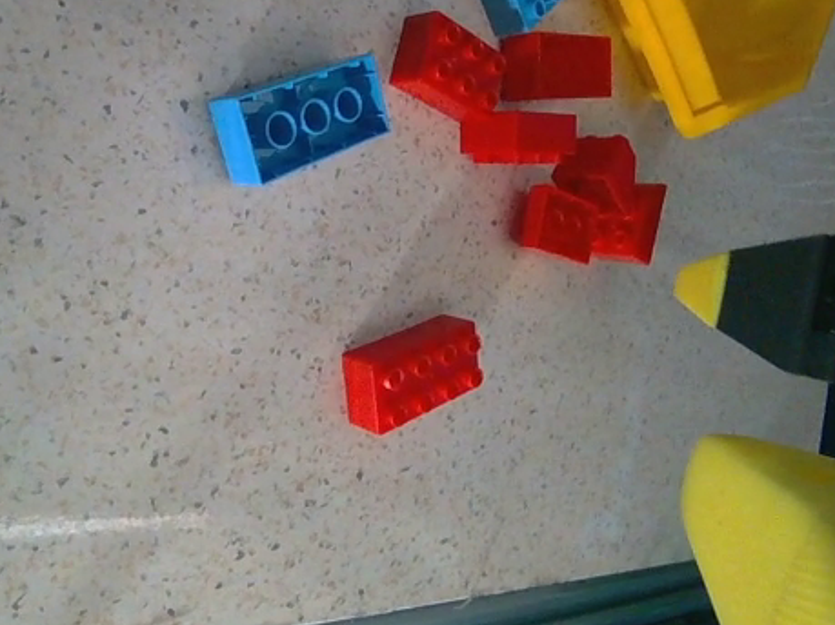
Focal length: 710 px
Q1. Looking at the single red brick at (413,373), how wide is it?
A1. Roughly 34 millimeters

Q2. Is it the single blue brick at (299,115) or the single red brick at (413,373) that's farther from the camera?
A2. The single red brick

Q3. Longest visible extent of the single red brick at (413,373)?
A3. Roughly 63 millimeters

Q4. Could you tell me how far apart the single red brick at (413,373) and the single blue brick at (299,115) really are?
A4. Roughly 119 millimeters

